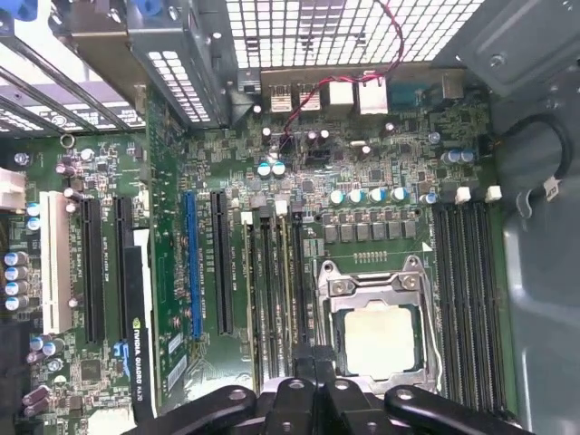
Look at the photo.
how far is it the processor socket at (x=376, y=336) to the end clips at (x=246, y=218)
1: 39 centimetres
2: 11 centimetres
3: 21 centimetres
2
Would you say pixel (x=305, y=265) sits under 50 centimetres away from the camera?
1: Yes
2: No
1
How far apart, point to point, are pixel (x=220, y=220) and pixel (x=305, y=265)?
1: 3 centimetres
2: 6 centimetres
2
Estimate depth: the end clips at (x=246, y=218).
1: 21 centimetres
2: 6 centimetres
3: 11 centimetres
1
what depth is pixel (x=220, y=220) at
1: 23 centimetres
2: 64 centimetres
3: 38 centimetres
4: 107 centimetres
1
